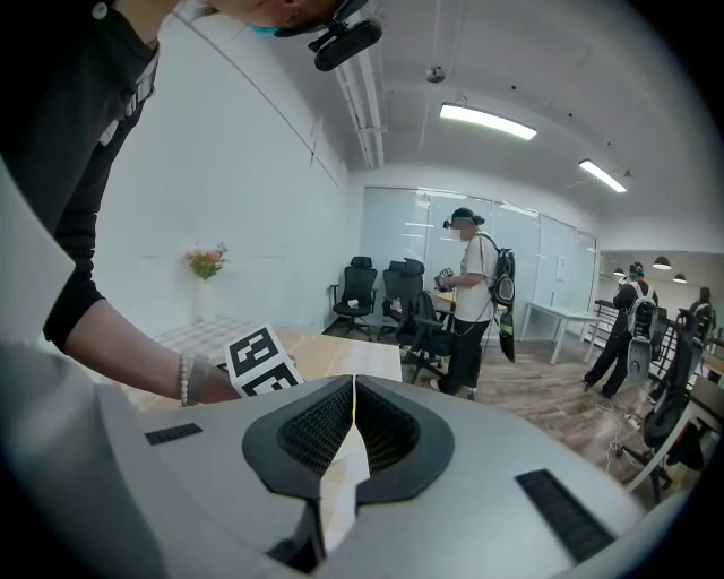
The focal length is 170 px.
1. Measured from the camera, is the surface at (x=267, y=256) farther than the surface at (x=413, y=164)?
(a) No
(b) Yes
a
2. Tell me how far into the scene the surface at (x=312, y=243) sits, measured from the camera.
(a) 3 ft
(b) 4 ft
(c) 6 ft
c
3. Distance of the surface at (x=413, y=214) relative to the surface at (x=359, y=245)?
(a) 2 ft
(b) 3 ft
b
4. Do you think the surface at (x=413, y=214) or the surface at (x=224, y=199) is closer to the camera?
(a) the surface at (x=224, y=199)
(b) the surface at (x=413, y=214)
a
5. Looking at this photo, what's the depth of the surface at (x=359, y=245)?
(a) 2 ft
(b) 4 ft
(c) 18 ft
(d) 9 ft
d
